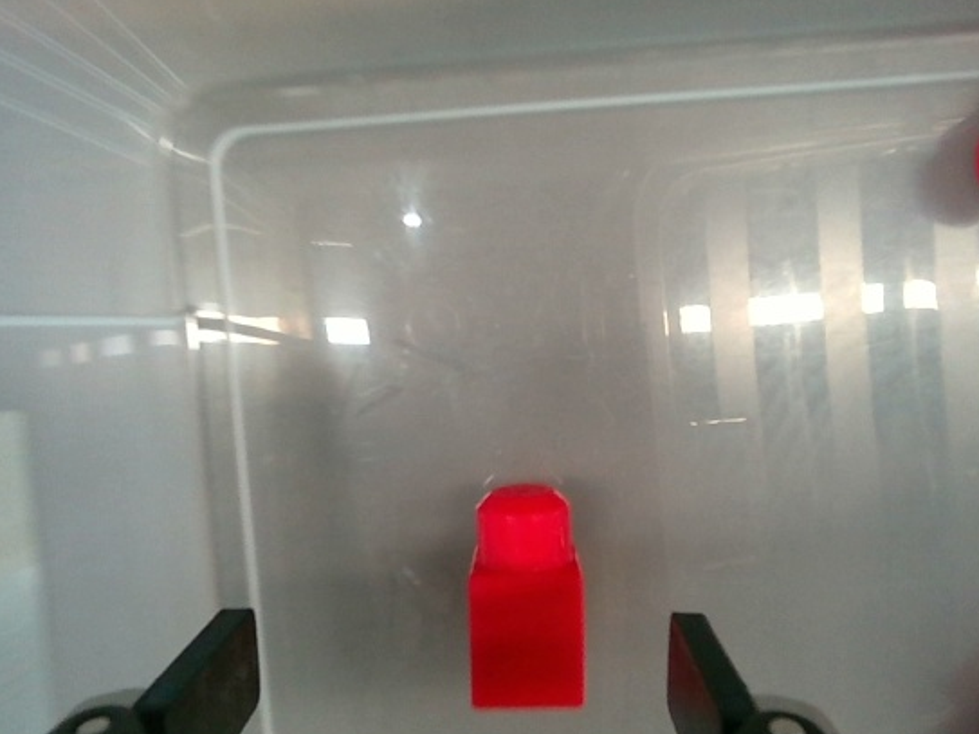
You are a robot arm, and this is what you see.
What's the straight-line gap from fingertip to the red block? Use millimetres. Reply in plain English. The Euclidean distance from the gripper fingertips to the red block is 25 mm.
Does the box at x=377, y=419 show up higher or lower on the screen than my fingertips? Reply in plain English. The box at x=377, y=419 is higher in the camera image.
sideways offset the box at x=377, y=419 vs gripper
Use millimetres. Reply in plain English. Lining my fingers up with the box takes a sideways move of 31 mm left.
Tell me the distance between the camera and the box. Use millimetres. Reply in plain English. The box is at a depth of 222 mm.
